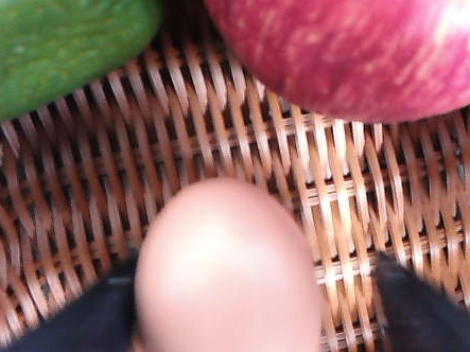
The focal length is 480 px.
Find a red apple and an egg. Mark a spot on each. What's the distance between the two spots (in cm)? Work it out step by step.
Red apple: at (373, 7), depth ~ 6.0 cm
Egg: at (227, 296), depth ~ 9.5 cm
Difference in the image plane ~ 5.1 cm
Depth difference = 9.5 - 6.0 = 3.5 cm
Straight-line distance = sqrt(difference in the image plane**2 + depth difference**2) = sqrt(5.1**2 + 3.5**2) = 6.2 cm
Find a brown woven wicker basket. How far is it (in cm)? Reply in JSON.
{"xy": [28, 204], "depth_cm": 13.2}
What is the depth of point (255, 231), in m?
0.10
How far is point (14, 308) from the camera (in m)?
0.13
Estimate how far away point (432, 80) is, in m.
0.07
